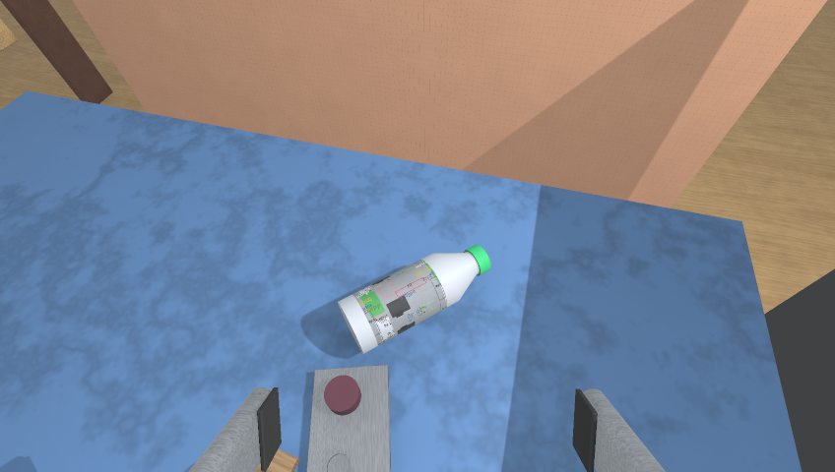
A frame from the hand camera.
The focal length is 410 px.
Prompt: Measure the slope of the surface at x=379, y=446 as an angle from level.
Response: about 0 deg

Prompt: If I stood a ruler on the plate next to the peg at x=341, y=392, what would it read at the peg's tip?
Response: about 0.014 m

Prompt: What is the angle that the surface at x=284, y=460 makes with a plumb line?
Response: about 90 deg

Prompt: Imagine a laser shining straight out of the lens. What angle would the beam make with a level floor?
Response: about 54 deg

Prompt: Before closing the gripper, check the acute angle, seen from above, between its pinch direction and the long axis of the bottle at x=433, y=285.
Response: about 31 deg

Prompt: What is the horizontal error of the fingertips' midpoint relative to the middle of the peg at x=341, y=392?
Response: about 0.094 m

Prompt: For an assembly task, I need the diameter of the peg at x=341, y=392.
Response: about 0.030 m

